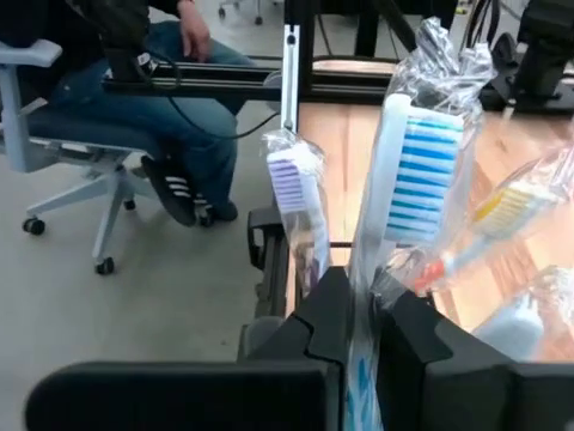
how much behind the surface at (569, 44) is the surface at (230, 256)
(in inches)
36.9 inches

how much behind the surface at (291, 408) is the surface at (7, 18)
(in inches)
32.0 inches

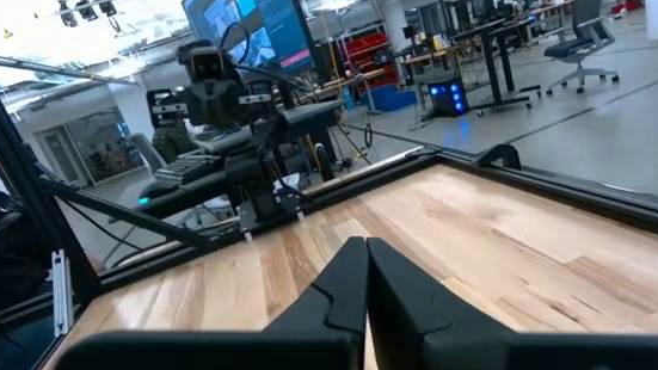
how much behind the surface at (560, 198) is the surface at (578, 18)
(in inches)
148.6 inches

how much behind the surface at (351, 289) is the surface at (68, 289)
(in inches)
22.9 inches

